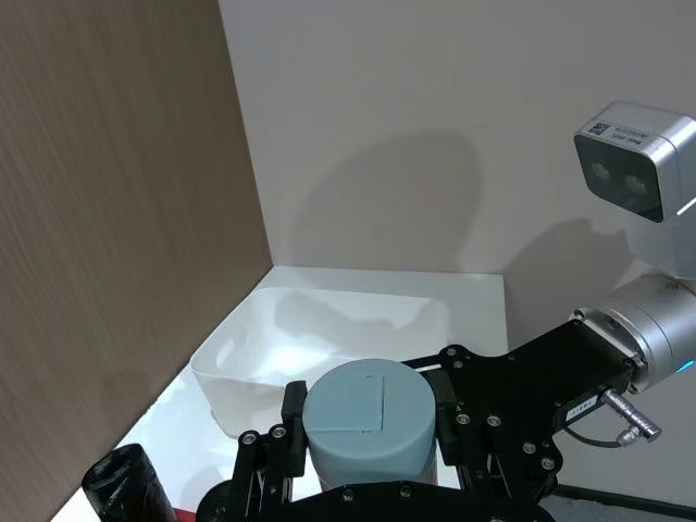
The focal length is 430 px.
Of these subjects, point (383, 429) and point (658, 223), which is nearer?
point (383, 429)

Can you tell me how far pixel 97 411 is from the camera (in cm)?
53.5

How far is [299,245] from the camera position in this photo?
0.927 metres

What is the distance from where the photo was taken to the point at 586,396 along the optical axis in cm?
22.6

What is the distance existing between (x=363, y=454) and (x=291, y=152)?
739 mm

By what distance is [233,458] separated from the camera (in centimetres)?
53.3

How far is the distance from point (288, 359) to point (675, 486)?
0.941 m

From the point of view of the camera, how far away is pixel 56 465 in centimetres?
48.5

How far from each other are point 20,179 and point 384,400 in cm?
45.7

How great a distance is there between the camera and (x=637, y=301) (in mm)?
254

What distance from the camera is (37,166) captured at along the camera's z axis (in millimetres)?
449

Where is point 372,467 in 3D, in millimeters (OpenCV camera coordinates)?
(8, 79, 158)

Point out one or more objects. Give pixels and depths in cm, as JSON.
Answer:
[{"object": "white box", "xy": [327, 348], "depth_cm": 67.6}, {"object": "lid", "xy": [370, 413], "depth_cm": 16.9}]

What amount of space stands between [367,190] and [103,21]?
1.591 ft

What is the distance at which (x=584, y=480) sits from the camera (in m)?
1.010

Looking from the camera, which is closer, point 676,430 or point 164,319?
point 164,319

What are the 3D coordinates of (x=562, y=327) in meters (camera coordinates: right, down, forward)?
(0.132, 0.046, 0.265)

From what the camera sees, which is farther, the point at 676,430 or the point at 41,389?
the point at 676,430
